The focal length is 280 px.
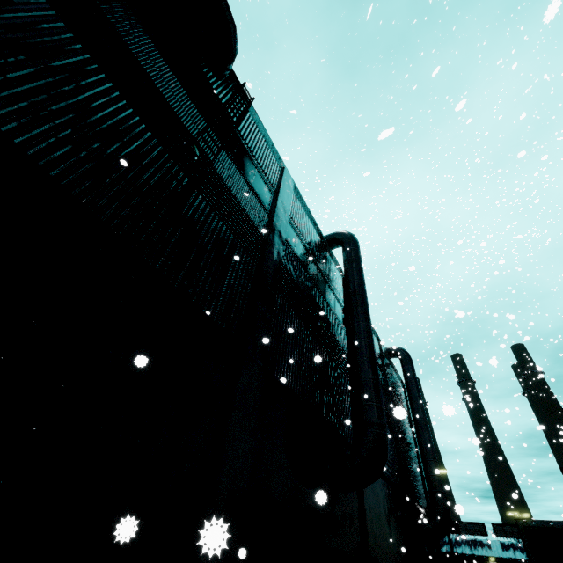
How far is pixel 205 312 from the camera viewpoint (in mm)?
5984

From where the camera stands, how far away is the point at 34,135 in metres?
3.97

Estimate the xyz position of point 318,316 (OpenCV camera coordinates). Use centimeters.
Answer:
(162, 150, 1217)

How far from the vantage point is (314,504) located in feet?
24.8

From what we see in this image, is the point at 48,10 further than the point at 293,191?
No

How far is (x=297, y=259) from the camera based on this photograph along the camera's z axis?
11.9 meters

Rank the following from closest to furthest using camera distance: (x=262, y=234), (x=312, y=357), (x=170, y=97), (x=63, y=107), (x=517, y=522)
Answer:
(x=63, y=107) < (x=170, y=97) < (x=262, y=234) < (x=312, y=357) < (x=517, y=522)

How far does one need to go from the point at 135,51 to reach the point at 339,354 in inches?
491

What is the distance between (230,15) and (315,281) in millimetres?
10141

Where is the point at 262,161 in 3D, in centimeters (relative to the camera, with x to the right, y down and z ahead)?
(-78, -496, 1162)

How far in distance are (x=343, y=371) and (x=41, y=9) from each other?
13760mm

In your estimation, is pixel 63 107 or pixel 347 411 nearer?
pixel 63 107

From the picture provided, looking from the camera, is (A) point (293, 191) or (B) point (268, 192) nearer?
(B) point (268, 192)

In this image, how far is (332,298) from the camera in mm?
15211

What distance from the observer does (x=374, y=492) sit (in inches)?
468

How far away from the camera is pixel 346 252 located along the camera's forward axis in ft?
49.8

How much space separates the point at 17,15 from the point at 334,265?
15.3 meters

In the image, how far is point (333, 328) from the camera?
533 inches

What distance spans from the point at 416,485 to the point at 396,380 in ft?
25.4

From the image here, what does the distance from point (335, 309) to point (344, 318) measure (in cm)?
107

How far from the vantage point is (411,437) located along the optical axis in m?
23.5

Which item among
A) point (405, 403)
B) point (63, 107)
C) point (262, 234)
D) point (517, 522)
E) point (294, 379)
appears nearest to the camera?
point (63, 107)

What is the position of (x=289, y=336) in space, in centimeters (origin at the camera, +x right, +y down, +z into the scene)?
(27, 179, 916)
